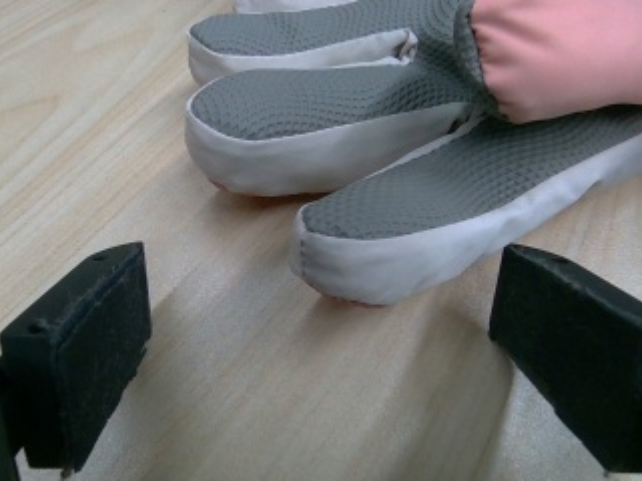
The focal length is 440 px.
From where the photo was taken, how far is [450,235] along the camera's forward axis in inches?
3.37

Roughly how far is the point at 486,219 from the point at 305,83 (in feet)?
0.17

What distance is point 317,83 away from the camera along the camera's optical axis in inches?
4.04

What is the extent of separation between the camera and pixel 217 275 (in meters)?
0.11

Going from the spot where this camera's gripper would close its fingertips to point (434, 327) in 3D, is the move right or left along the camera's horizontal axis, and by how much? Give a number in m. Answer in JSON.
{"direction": "right", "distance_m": 0.028}

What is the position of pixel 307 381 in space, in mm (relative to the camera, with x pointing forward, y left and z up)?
(100, 3, -32)

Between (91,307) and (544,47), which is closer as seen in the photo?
(91,307)

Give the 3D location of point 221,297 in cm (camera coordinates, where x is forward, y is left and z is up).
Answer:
(10.7, 2.5, -1.4)

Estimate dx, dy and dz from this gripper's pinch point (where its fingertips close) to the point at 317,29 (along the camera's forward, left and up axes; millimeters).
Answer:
(3, 0, 64)

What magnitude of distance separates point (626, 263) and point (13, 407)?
14.0 cm

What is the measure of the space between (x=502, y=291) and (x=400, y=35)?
0.07 m

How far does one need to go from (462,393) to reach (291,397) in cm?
3.9

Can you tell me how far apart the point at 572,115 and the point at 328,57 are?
0.06 metres

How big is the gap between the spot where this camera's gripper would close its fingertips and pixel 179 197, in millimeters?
44

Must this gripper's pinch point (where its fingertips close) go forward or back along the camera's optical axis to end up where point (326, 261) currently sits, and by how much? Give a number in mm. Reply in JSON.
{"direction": "back", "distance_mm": 32}

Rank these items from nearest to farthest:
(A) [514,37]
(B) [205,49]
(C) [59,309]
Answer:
(C) [59,309], (A) [514,37], (B) [205,49]

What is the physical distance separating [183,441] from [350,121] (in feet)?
0.26

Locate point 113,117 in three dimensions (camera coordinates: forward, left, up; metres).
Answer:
(0.130, 0.065, 0.039)

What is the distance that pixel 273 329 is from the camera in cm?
10.4

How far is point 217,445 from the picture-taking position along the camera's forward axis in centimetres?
9.2

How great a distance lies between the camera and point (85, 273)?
0.07 metres

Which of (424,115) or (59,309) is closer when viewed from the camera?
(59,309)

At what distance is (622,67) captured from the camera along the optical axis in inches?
3.60

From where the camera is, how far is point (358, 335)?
10.6 cm

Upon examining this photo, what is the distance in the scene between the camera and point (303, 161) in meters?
0.10

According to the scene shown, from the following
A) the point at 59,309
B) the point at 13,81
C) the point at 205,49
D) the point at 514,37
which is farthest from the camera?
the point at 13,81

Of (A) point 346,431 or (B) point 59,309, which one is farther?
(A) point 346,431
